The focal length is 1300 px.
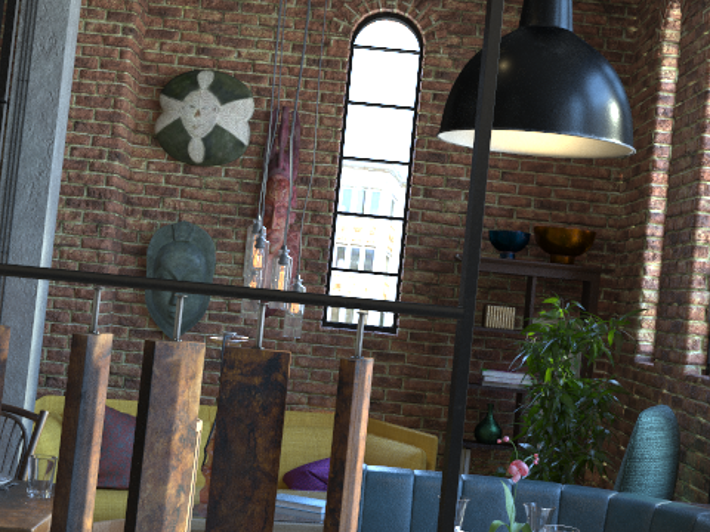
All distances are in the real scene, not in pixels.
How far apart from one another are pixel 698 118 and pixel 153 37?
3068 millimetres

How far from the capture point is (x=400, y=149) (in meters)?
7.23

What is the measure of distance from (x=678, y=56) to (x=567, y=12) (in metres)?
3.26

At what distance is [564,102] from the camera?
319 centimetres

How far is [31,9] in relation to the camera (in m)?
5.57

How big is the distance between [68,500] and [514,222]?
20.0ft

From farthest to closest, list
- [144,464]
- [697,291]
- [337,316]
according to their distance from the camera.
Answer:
1. [337,316]
2. [697,291]
3. [144,464]

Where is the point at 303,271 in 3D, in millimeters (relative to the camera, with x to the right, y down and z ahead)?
(-275, 26, 7100)

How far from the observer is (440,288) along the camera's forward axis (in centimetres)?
709

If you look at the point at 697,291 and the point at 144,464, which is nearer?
the point at 144,464

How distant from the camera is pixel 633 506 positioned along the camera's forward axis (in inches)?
174

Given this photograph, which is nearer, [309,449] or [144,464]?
[144,464]

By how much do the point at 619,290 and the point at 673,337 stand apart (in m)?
1.28

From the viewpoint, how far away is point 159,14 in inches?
280

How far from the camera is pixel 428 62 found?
23.3 ft

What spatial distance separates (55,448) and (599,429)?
2476 mm

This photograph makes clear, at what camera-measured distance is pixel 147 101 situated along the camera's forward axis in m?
7.10

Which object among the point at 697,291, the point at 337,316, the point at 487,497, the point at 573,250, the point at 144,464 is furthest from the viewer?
the point at 337,316

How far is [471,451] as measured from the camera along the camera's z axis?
23.2 feet

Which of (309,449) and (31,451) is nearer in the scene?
(31,451)

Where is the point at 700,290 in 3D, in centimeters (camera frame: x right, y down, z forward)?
(147, 10, 550)

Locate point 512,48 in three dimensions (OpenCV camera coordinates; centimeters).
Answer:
(40, -55, 328)

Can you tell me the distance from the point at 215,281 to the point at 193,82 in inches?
42.6
